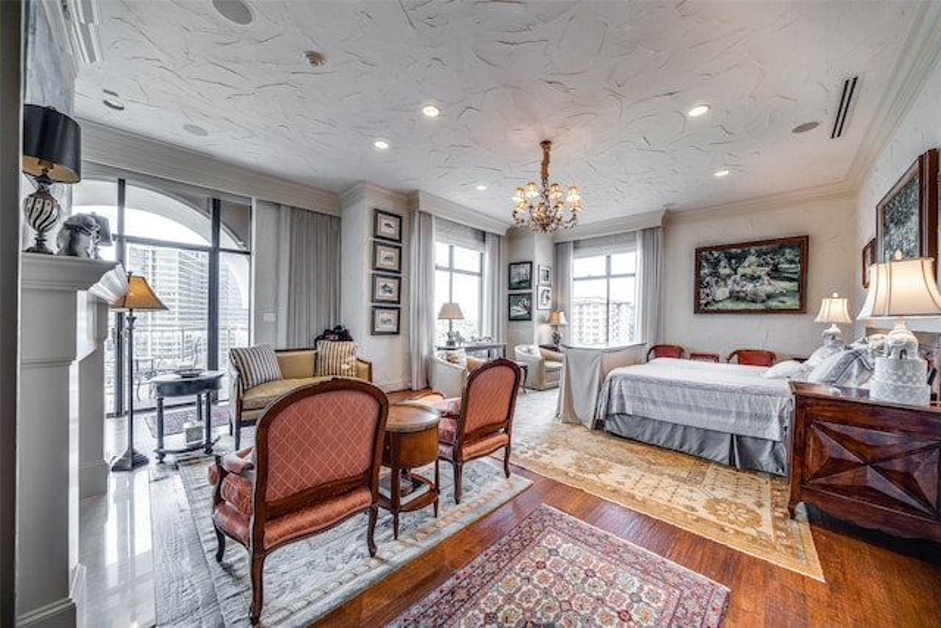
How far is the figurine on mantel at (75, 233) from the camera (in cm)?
153.3
